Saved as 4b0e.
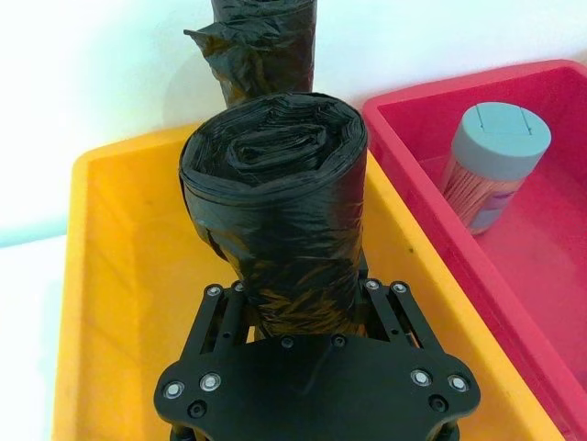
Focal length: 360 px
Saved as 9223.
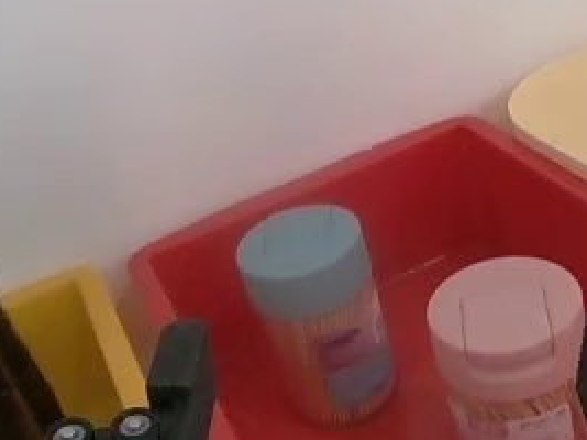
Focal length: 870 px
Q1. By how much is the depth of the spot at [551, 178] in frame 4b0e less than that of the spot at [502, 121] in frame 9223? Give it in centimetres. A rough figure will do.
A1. 15 centimetres

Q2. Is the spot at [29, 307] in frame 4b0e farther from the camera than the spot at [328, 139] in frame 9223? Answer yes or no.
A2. No

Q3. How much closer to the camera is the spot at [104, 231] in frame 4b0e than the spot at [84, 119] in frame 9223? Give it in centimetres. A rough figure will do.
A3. 15 centimetres

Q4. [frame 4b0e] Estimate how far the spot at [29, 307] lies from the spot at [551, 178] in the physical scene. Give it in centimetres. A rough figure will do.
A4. 41 centimetres

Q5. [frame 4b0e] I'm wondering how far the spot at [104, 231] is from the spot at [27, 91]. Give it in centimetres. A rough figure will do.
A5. 9 centimetres

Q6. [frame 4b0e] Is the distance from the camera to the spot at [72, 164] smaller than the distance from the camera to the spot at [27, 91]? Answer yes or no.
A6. No

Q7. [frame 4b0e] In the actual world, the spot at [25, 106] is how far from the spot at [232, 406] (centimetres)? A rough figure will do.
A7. 21 centimetres

